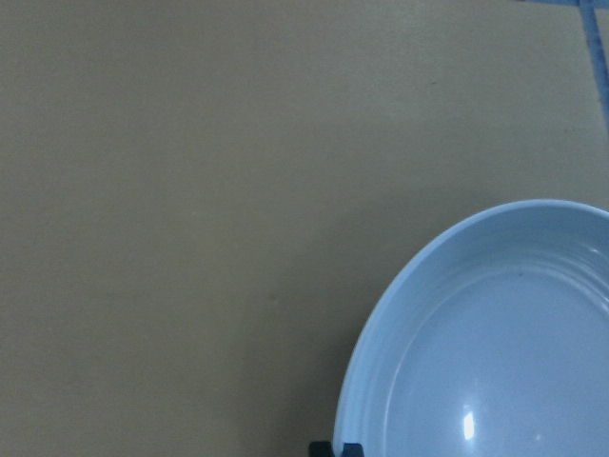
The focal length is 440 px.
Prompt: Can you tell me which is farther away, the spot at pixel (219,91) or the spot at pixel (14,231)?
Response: the spot at pixel (219,91)

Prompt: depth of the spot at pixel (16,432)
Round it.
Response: 7 inches

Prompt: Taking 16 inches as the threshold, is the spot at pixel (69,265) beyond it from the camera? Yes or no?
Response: no

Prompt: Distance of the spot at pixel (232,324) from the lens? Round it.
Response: 8 inches

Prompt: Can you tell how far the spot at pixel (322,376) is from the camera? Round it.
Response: 8 inches

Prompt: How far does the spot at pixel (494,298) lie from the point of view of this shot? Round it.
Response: 8 inches

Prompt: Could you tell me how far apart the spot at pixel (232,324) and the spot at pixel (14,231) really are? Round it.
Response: 4 inches

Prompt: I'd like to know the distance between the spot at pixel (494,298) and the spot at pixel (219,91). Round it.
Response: 6 inches

